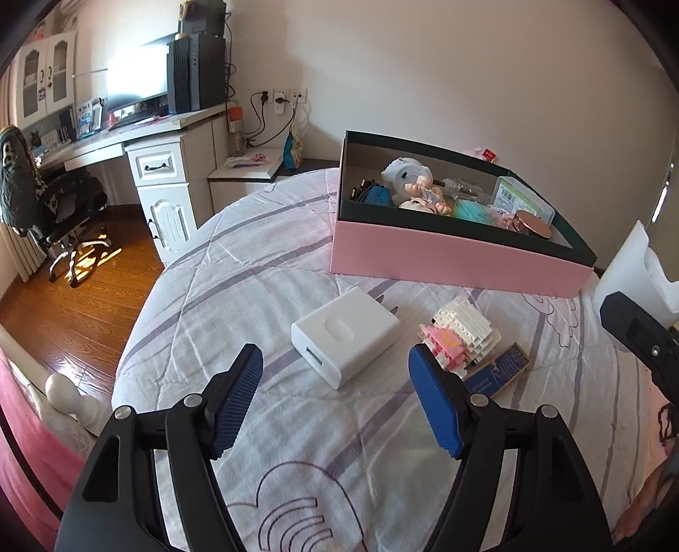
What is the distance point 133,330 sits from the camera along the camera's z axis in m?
0.140

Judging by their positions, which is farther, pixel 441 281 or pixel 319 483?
pixel 441 281

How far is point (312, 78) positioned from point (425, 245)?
127.6cm

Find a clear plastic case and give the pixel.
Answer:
(526, 198)

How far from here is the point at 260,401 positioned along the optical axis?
118mm

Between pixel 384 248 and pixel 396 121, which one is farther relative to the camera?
pixel 396 121

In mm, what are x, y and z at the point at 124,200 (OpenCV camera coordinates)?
(-1652, -622, 1502)

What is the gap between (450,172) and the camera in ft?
1.155

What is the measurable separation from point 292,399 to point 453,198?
287mm

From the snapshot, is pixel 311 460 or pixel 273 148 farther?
pixel 273 148

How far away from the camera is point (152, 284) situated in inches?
42.56

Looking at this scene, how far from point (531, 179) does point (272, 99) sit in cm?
161.4

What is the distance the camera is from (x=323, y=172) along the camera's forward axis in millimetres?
342

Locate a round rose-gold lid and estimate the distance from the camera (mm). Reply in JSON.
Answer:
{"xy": [532, 223], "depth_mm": 192}

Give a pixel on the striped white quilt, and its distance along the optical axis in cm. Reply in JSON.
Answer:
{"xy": [263, 272], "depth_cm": 18.6}

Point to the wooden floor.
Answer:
(72, 306)

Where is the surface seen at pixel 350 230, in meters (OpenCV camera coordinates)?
(0.011, -0.033, 0.173)

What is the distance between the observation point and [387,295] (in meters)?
0.184

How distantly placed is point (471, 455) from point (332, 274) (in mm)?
157

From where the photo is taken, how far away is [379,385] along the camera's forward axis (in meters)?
0.132

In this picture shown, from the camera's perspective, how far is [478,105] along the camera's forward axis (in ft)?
3.290
